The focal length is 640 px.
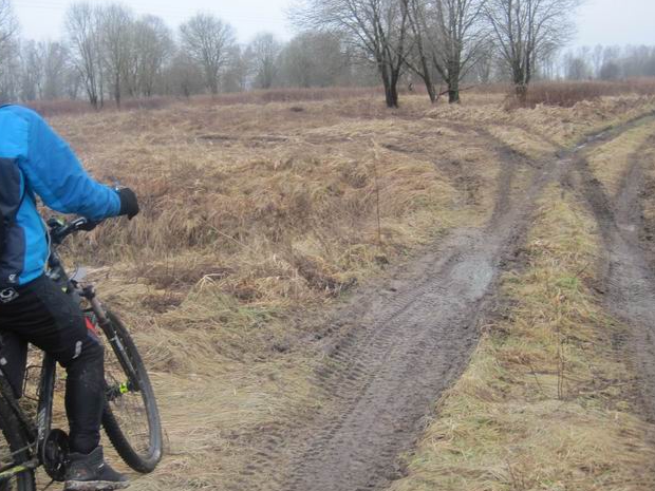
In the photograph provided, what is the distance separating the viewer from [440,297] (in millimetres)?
6428

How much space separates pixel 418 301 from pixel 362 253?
1282mm

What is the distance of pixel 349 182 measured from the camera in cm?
1116

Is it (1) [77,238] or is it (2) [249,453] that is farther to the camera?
(1) [77,238]

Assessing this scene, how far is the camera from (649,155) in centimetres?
1418

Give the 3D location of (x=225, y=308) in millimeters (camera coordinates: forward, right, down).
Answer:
(5593, -903, 561)

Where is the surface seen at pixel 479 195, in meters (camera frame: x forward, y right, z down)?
(10.80, 2.54, -0.83)

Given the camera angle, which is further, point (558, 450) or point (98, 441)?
point (558, 450)

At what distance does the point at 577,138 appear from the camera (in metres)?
16.6

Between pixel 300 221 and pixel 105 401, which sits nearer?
pixel 105 401

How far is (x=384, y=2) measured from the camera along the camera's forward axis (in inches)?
1159

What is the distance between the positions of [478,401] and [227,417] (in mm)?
1596

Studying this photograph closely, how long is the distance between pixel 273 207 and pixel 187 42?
6725 cm

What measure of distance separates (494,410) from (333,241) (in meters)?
4.05

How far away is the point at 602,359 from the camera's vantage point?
4831mm

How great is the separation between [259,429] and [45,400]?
4.81ft

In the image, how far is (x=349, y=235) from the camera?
8.00 meters

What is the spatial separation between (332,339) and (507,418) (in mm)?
1786

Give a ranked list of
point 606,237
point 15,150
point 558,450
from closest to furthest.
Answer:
1. point 15,150
2. point 558,450
3. point 606,237

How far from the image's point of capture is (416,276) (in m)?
7.09

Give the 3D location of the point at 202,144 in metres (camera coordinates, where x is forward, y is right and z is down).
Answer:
(15.58, -3.08, -2.49)

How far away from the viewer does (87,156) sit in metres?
13.8

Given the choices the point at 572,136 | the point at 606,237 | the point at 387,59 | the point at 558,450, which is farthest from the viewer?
the point at 387,59
